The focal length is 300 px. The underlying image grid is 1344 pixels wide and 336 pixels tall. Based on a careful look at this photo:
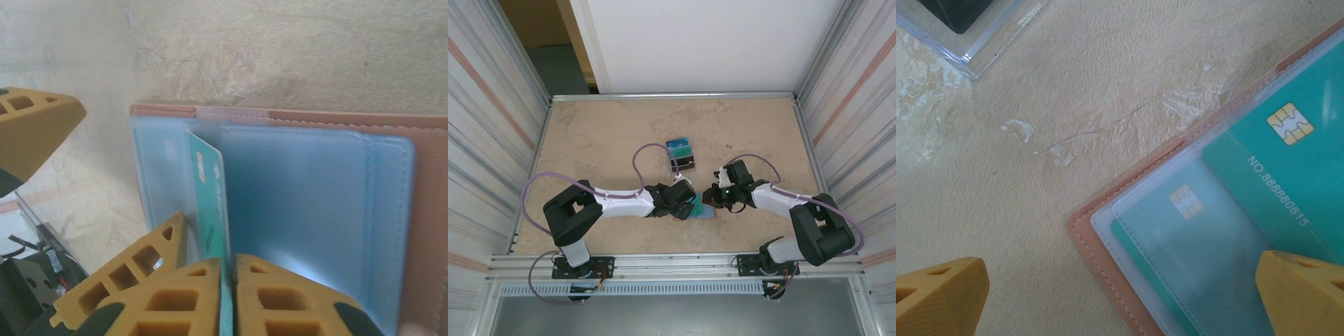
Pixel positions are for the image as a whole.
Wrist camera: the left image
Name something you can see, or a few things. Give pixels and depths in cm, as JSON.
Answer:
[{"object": "teal credit card", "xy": [210, 201], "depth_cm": 10.7}]

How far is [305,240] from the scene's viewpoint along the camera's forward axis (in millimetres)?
103

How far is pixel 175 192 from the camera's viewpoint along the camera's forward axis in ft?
0.49

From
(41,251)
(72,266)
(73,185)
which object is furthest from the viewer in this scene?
(41,251)

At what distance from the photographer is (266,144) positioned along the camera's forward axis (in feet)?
0.34

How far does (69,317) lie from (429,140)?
0.12m

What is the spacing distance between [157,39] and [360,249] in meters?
0.13

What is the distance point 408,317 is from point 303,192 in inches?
1.88

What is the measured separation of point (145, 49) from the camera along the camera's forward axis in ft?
0.50

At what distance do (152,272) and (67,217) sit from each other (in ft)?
0.98

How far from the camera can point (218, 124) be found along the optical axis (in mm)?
124

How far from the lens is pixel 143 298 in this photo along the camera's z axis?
0.217 feet

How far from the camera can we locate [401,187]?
0.08 metres

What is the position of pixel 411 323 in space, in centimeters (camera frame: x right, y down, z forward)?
(5.6, 4.6, 8.7)

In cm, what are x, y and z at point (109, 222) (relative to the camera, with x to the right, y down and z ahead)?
(-10.0, 4.8, 26.0)

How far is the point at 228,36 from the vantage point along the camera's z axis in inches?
4.38

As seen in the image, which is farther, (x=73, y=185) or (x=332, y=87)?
(x=73, y=185)

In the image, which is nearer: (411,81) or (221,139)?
(411,81)
